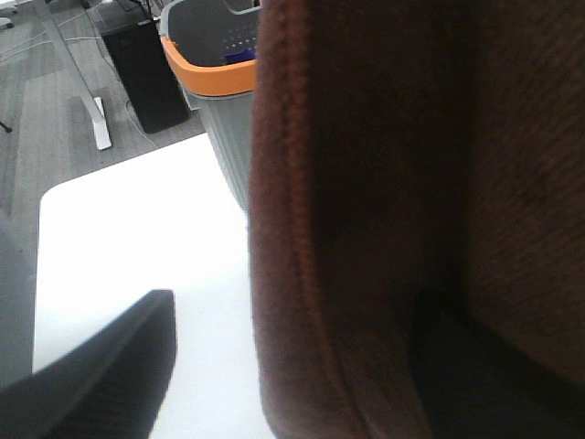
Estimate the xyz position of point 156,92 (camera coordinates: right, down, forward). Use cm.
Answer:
(-49.1, -40.1, 166.2)

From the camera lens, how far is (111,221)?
1.289 feet

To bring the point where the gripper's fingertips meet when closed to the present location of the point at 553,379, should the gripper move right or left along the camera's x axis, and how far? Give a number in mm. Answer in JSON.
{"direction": "right", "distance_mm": 44}

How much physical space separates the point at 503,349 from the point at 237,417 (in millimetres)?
223

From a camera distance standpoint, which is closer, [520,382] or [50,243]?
[520,382]

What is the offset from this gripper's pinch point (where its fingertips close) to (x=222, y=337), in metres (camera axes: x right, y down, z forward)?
(-0.047, 0.058, 0.187)

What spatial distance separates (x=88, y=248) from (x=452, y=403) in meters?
0.347

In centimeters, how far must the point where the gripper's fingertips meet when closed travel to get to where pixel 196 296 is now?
22.5

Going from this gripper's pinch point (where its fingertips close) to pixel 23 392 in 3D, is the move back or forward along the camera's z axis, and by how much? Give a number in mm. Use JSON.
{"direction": "back", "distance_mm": 49}

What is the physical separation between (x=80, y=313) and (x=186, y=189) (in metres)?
0.128

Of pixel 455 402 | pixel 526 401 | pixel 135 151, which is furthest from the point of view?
pixel 135 151

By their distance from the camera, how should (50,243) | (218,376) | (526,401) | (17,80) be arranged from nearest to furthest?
1. (526,401)
2. (218,376)
3. (50,243)
4. (17,80)

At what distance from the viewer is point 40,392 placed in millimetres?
71

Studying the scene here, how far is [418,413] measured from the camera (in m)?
0.117

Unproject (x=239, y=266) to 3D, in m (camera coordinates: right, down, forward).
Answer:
(-0.039, 0.047, 0.342)

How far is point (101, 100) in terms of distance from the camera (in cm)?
185.0

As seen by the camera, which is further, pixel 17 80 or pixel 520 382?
pixel 17 80

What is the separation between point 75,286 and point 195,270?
9.6 cm

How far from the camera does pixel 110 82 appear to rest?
1.943 m

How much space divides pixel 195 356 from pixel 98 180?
20.9 cm

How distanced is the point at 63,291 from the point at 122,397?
0.307m

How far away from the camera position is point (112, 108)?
1823mm

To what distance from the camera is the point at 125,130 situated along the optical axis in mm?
1717

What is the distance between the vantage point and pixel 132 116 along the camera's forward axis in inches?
69.28

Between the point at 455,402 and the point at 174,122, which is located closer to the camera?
the point at 455,402

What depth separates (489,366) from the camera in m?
0.082

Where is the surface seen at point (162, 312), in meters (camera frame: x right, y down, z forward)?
(-0.030, 0.025, 0.107)
